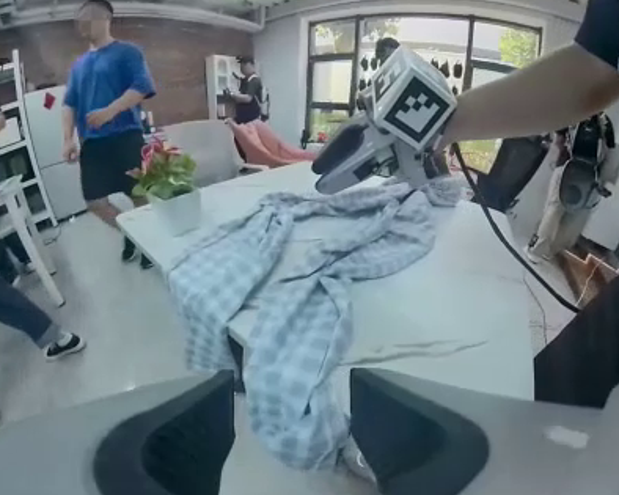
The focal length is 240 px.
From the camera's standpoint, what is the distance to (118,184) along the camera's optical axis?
3.643ft

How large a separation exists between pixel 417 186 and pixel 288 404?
0.983ft

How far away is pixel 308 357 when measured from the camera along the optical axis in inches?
7.68

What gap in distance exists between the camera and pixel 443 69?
2.654 metres

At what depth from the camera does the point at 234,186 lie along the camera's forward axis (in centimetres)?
59.2

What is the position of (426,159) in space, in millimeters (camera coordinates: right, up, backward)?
(140, 104, -262)

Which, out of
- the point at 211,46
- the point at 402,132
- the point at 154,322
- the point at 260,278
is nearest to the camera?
the point at 402,132

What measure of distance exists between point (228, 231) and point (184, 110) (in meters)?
4.128

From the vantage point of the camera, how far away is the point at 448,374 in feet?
0.596

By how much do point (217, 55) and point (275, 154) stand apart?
2.777 m

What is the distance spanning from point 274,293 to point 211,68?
4.462m

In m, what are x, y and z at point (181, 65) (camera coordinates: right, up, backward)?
(-1.958, 2.920, -2.903)

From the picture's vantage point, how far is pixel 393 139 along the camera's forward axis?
24.0 centimetres

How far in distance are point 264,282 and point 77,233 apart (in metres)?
2.734

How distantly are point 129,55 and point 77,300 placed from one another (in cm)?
148.1

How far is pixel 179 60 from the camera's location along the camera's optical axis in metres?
2.845

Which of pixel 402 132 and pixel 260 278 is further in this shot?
pixel 260 278

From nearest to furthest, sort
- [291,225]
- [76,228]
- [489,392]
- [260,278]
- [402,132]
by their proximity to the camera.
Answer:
1. [489,392]
2. [402,132]
3. [260,278]
4. [291,225]
5. [76,228]

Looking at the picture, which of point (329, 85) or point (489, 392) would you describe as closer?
point (489, 392)

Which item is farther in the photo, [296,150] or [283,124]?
[283,124]

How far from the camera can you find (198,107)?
3.454m

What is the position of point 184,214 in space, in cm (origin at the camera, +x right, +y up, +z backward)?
(-19.8, 5.4, -34.5)

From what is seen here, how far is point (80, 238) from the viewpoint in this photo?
1.716 meters
